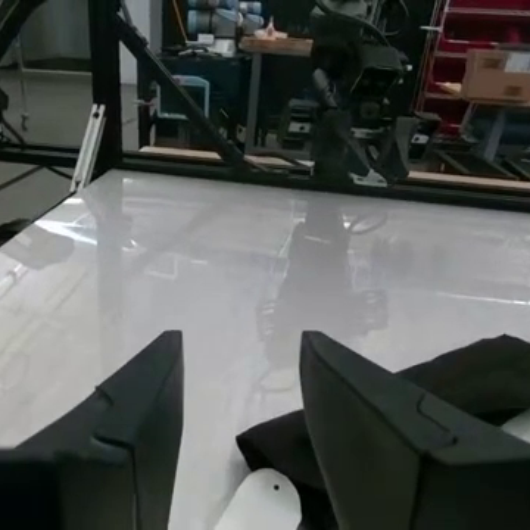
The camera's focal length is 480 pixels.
[request] left shift needed to align gripper with the black cloth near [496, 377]? Answer yes or no.
[reply] No.
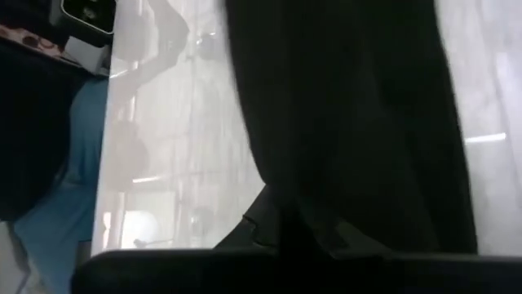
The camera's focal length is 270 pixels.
[request] left shift needed to align gripper with the black cloth near [347, 98]? Answer yes or no.
[reply] No.
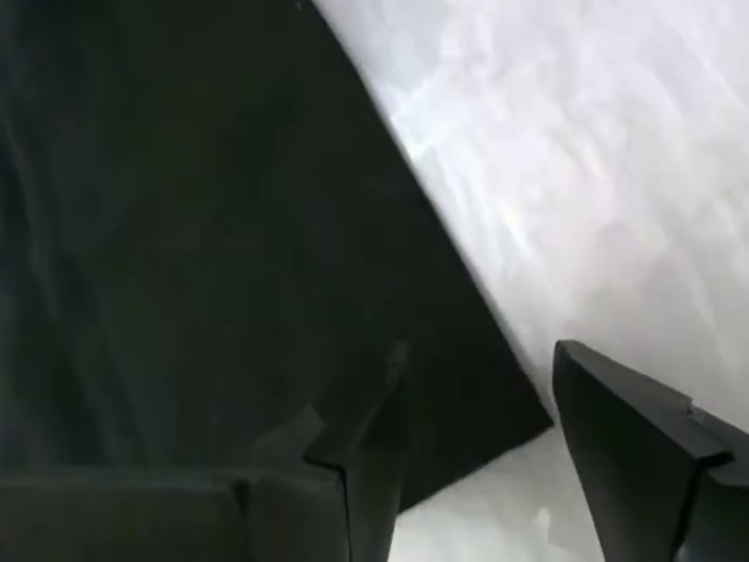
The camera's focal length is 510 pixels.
[request] left shift needed to align gripper with the black cloth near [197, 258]? Answer yes or no.
[reply] Yes.
